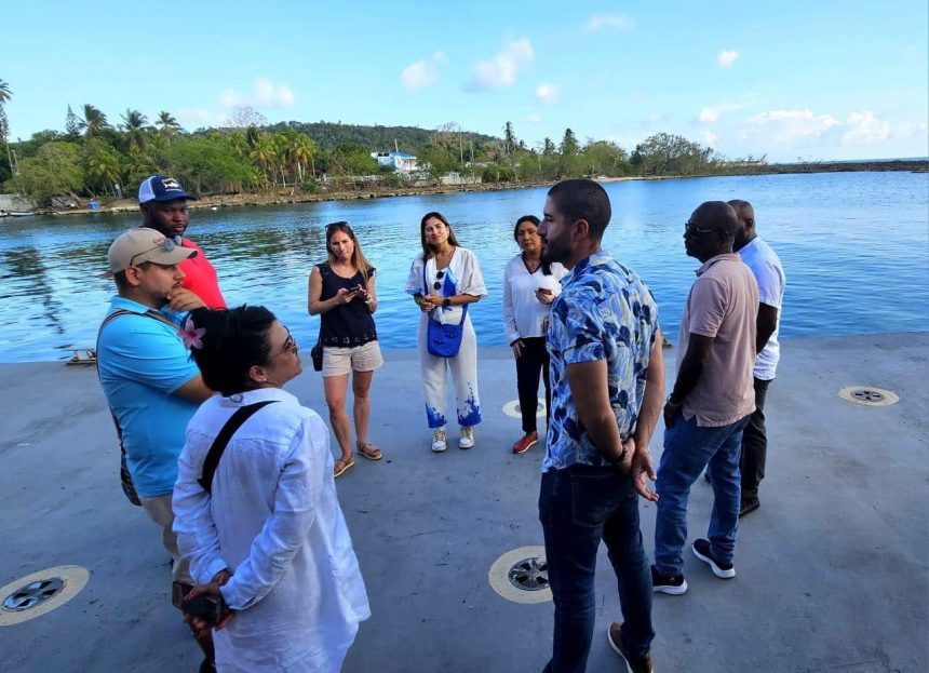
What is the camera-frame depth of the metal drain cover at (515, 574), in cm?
259.2
